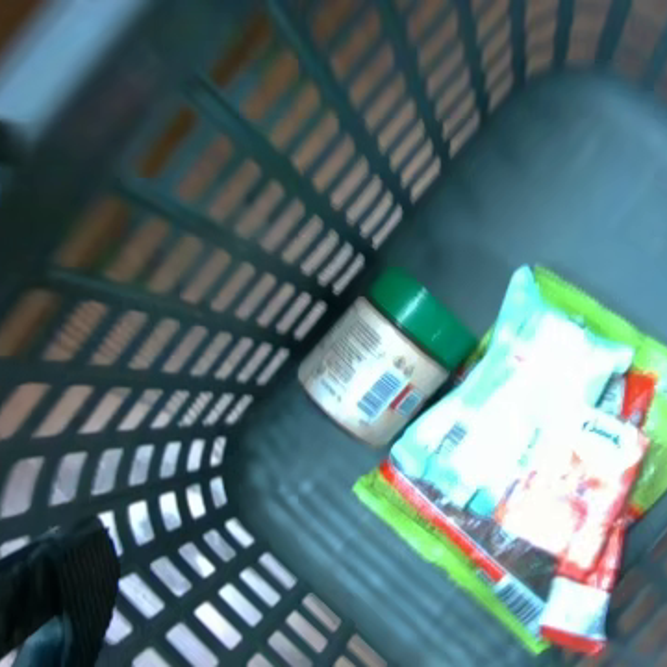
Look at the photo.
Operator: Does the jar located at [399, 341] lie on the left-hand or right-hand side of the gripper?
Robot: Left, no doubt.
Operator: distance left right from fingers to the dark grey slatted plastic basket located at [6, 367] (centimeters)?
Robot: Should be 11.6 cm to the left.
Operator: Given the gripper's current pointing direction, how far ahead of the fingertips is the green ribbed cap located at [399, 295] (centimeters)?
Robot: Looks like 21.9 cm.
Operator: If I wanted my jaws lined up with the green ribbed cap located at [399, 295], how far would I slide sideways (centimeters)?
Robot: Around 1.0 cm to the left.
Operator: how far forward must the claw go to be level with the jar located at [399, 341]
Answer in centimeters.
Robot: That'd be 20.5 cm.
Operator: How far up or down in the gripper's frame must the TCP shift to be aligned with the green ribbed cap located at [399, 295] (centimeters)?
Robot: It's 4.7 cm down in the gripper's frame.
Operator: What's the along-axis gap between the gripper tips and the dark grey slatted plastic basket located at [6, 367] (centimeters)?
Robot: Approximately 7.6 cm.
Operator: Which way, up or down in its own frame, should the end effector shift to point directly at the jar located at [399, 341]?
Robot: You'd move down.
